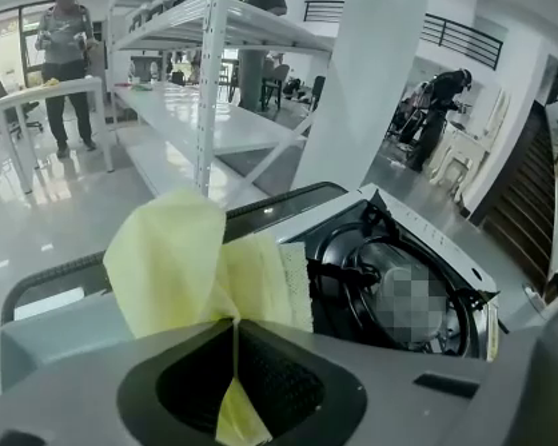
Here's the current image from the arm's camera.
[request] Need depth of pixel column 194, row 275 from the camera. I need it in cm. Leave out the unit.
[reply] 11.1
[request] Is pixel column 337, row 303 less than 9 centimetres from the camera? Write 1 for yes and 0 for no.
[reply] 0
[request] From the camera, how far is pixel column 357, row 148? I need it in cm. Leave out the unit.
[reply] 70.0
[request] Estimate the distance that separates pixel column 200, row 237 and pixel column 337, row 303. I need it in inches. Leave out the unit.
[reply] 4.2
